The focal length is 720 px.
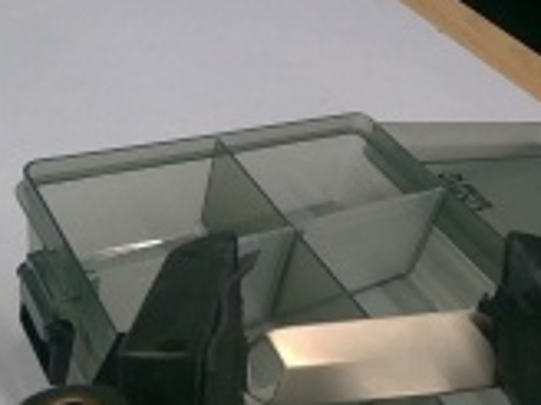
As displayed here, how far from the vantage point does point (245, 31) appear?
408 millimetres

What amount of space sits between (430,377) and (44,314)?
126mm

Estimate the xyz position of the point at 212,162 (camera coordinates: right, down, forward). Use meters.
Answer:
(-0.019, -0.013, 0.244)

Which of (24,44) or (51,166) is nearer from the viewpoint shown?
(51,166)

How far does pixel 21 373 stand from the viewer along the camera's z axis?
0.205 m

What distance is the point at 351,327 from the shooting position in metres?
0.090

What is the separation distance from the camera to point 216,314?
0.080m

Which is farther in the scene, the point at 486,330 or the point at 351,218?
the point at 351,218

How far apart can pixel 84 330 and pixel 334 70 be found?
0.812ft

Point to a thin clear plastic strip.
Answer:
[371, 353]

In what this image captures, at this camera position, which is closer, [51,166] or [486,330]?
[486,330]

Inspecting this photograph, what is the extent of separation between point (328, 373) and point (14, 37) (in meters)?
0.310

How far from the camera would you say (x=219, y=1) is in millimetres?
432

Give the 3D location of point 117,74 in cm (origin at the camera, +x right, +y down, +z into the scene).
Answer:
(-7.1, -6.0, 34.5)

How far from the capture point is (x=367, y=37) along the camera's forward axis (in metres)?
0.435

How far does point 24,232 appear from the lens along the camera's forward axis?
25.0 centimetres

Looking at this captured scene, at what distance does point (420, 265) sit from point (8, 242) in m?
0.146

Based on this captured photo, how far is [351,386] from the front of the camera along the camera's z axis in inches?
3.44
